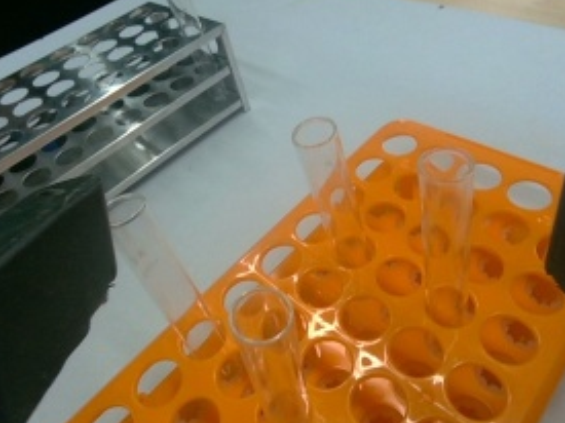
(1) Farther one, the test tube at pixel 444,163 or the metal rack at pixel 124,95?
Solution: the metal rack
